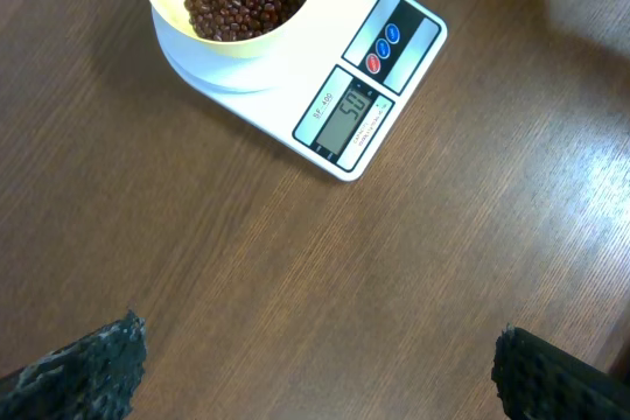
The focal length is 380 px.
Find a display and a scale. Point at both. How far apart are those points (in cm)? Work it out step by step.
Display: pixel (352, 106), depth ~ 29.6 cm
Scale: pixel (323, 93), depth ~ 29.4 cm
Difference across the image ~ 2.5 cm
Depth difference = 29.6 - 29.4 = 0.2 cm
Distance = sqrt(difference across the image**2 + depth difference**2) = sqrt(2.5**2 + 0.2**2) = 2.5 cm
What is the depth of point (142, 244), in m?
0.311
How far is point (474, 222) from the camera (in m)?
0.304
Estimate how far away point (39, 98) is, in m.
0.325
